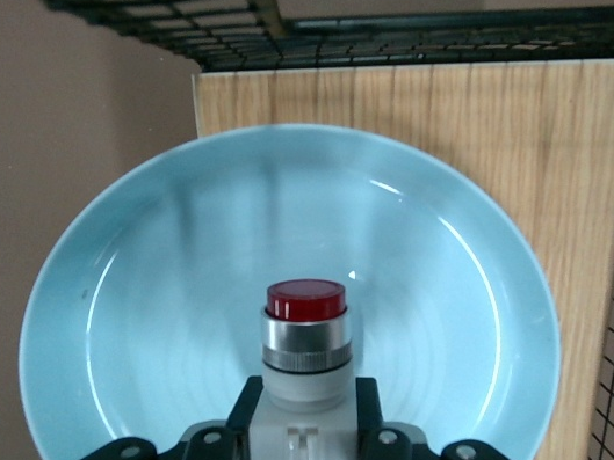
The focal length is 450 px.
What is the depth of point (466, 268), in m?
0.163
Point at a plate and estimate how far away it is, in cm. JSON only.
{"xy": [141, 345], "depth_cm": 17.1}
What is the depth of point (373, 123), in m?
0.156
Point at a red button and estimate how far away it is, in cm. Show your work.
Location: (295, 299)
Edges: (267, 300), (344, 300)
Apparent span = 344 − 267 = 77 px
Physical span ≈ 2.3 cm
Depth = focal length × physical span / apparent span = 450 × 2.3 / 77 = 13.4 cm
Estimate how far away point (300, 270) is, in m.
0.167
